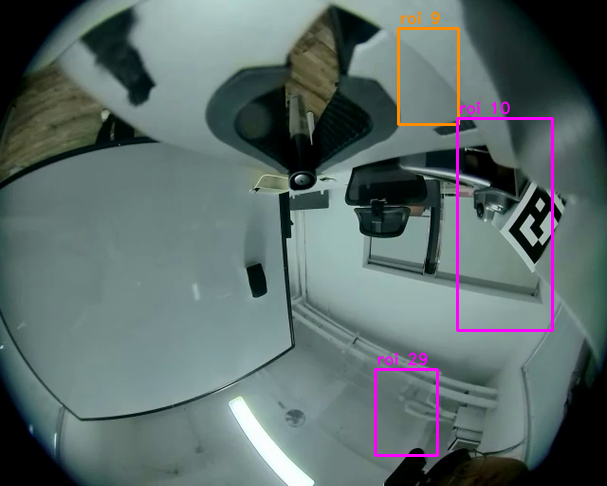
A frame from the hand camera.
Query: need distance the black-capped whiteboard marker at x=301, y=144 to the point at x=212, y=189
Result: 35.9 cm
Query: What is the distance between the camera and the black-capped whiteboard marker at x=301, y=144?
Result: 9.3 cm
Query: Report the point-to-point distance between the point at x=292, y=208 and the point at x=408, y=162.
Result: 237.0 cm
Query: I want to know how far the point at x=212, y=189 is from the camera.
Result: 34.4 cm
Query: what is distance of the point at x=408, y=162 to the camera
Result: 13.1 cm
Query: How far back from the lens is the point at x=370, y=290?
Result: 177.4 cm
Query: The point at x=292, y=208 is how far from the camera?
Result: 243.1 cm
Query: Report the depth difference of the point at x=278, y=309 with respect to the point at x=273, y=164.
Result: 46.6 cm
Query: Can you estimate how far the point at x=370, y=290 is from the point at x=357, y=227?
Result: 87.4 cm
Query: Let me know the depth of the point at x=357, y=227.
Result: 178.0 cm
